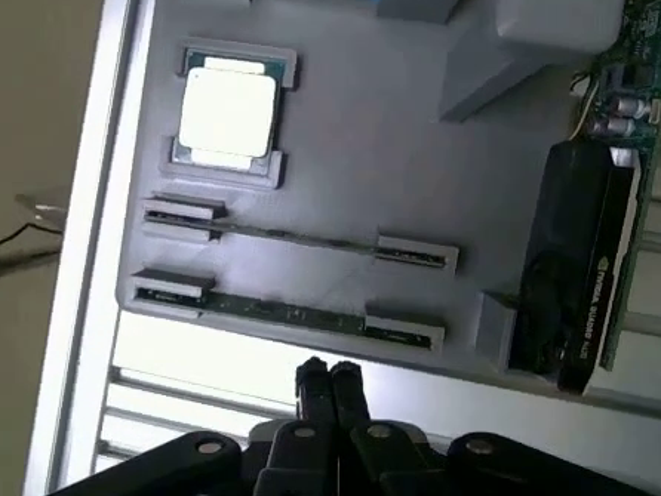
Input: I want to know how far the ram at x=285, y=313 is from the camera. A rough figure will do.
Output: 27 cm.
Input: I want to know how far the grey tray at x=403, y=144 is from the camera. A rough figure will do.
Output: 28 cm.
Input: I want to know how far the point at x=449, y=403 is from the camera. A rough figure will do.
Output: 29 cm.
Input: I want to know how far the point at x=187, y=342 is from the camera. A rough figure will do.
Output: 29 cm.
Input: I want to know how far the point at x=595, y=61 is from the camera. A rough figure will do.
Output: 24 cm.
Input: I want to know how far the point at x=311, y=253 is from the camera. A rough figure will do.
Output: 28 cm.
